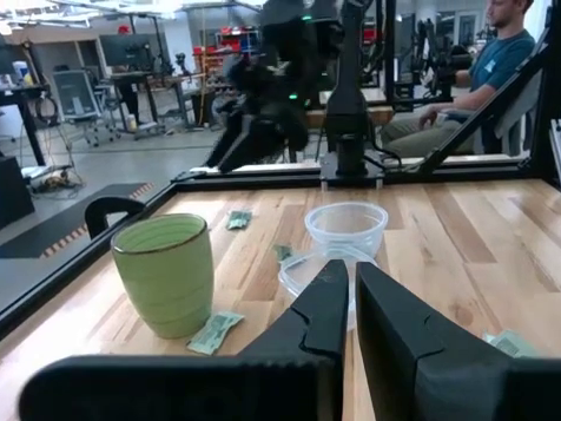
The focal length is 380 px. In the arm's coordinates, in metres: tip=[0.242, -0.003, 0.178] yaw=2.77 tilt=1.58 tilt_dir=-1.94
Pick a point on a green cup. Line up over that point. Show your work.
Green cup: at (158, 284)
Going straight down, the gripper lands: below the picture
Gap right in the picture ≈ -0.168 m
Gap up in the picture ≈ 0.211 m
Picture right, in the arm's axes = (cos(yaw), sin(yaw)) = (cos(2.77), sin(2.77)) = (-0.932, 0.363)
Picture up, in the arm's axes = (-sin(yaw), cos(yaw)) = (-0.363, -0.932)
Move = gap right × picture right + gap up × picture up = -0.168 × (-0.932, 0.363) + 0.211 × (-0.363, -0.932) = (0.080, -0.258) m
Target = tip + move = (0.242, -0.003) + (0.080, -0.258) = (0.322, -0.261) m
Distance to move = √(0.080² + (-0.258)²) = 0.270 m
Lined up before moving (within 0.02 m)? 0.270 ≥ 0.02, so no
